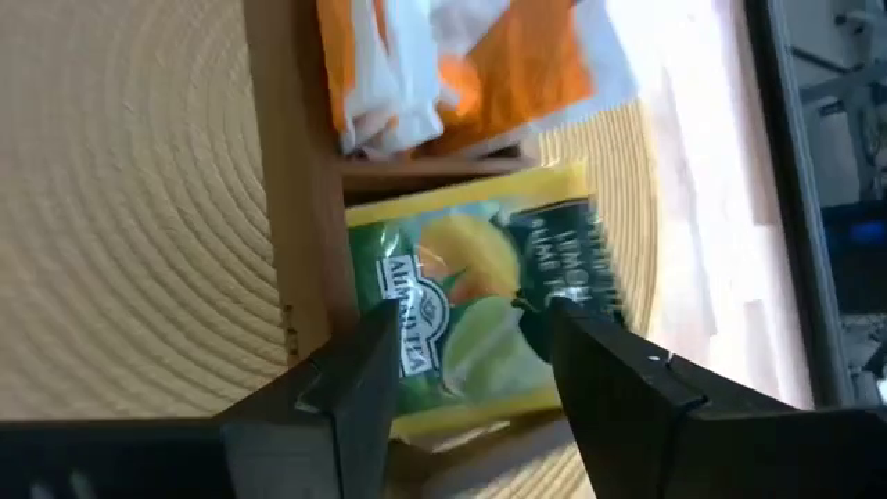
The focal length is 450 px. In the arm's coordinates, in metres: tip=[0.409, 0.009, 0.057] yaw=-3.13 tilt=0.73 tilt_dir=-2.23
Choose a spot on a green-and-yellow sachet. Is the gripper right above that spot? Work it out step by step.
Green-and-yellow sachet: at (478, 322)
Spot straight below the gripper: (469, 326)
Error right in the image: about 0.002 m
Error up in the image: about 0.002 m
Image right, in the arm's axes = (cos(yaw), sin(yaw)) = (cos(-3.13), sin(-3.13)) = (-1.000, -0.012)
Image up, in the arm's axes = (-sin(yaw), cos(yaw)) = (0.012, -1.000)
Move = error right * image right + error up * image up = 0.002 * (-1.000, -0.012) + 0.002 * (0.012, -1.000) = (-0.002, -0.002) m
Target = tip + move = (0.409, 0.009) + (-0.002, -0.002) = (0.407, 0.007) m
Length of the move = sqrt((-0.002)^2 + (-0.002)^2) = 0.003 m
Lined up (within 0.02 m)? 0.003 < 0.02, so yes
